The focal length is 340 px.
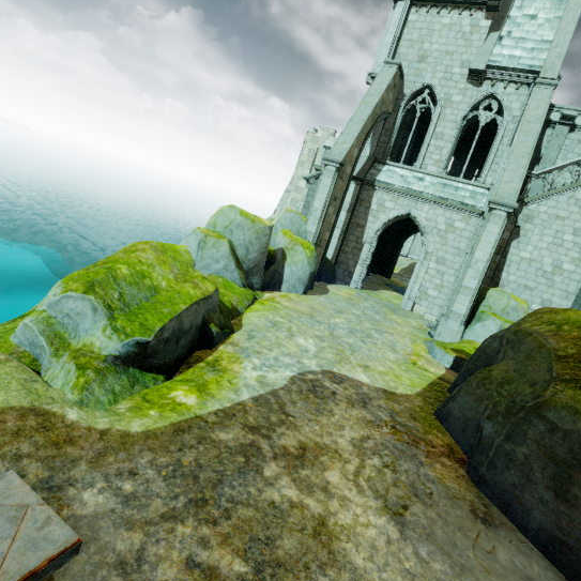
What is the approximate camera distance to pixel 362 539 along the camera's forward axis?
4015 millimetres

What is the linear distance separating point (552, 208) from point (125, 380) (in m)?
19.4

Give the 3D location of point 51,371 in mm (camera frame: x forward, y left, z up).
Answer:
(5036, 3380, -1138)

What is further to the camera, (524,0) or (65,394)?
(524,0)

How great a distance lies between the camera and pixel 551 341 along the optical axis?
6.68 meters

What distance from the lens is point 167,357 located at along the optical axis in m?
6.46

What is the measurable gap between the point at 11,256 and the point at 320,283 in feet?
94.3

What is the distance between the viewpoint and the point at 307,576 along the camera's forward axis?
346 cm

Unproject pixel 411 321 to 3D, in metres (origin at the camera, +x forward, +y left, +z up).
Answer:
(15.57, -5.52, -1.38)

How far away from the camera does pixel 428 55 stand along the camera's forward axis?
17.1 meters

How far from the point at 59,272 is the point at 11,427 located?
42.4m

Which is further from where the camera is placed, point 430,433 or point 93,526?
point 430,433

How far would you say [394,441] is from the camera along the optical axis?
605cm

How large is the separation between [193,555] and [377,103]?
17585 millimetres

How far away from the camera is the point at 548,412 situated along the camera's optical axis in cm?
536

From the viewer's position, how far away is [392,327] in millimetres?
13364

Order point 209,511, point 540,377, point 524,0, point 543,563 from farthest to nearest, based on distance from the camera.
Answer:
1. point 524,0
2. point 540,377
3. point 543,563
4. point 209,511

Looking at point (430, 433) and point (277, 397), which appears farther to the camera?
point (430, 433)

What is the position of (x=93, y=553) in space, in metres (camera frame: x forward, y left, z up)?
(3.03, 1.63, -2.17)

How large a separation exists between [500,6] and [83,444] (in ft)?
79.2

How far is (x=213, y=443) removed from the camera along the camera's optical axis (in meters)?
4.72

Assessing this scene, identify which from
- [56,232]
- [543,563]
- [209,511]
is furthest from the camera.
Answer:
[56,232]

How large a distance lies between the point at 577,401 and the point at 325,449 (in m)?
3.91
